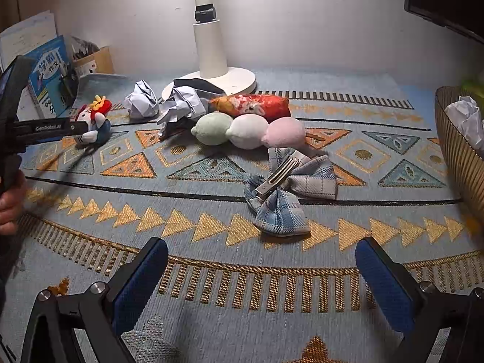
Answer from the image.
The vertical direction in the picture that takes the three-ball plush to the plaid bow hair clip is down.
The translation of the red patterned pouch @ (x=251, y=106) that puts it where the three-ball plush @ (x=247, y=131) is, in camera coordinates, is 0.2 centimeters left, 3.1 centimeters down and 2.0 centimeters back.
